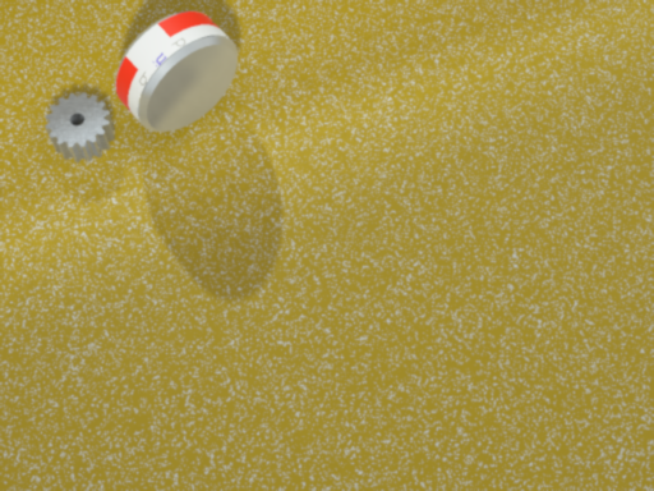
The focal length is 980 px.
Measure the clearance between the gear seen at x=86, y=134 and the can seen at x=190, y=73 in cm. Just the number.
1.3

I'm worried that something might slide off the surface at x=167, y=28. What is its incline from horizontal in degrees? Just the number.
3

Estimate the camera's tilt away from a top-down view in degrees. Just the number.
25

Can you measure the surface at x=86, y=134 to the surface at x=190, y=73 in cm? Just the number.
8.9

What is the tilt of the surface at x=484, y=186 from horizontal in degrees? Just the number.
0

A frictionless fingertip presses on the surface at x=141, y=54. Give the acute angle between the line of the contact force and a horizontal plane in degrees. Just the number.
60

